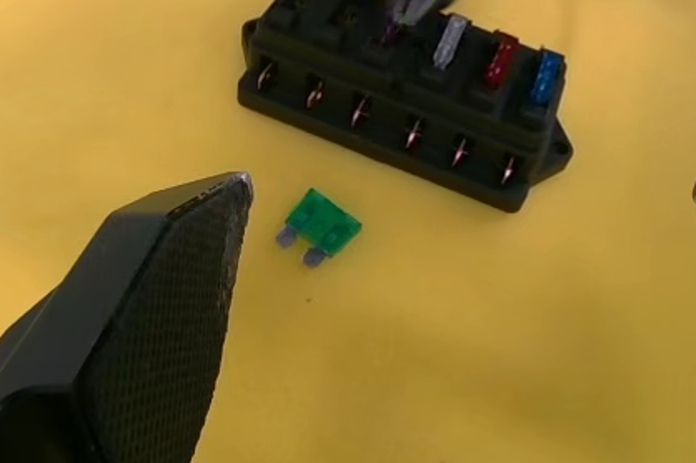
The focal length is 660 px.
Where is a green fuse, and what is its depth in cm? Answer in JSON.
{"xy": [317, 219], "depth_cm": 17.9}
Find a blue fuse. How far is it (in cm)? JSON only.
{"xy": [546, 80], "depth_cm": 18.6}
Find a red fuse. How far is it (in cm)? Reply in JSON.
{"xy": [505, 50], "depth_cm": 18.8}
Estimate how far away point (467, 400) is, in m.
0.159
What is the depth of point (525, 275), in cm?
18.6
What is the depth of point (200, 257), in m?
0.080
